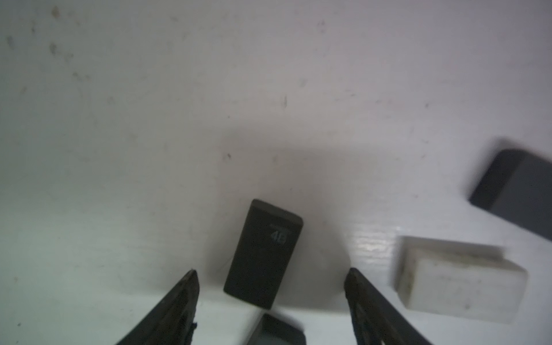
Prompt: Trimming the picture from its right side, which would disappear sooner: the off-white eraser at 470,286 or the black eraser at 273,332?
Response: the off-white eraser

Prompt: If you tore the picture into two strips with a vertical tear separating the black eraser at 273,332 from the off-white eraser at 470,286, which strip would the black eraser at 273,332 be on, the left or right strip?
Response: left

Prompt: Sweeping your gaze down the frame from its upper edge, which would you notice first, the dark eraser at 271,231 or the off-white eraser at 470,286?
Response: the dark eraser

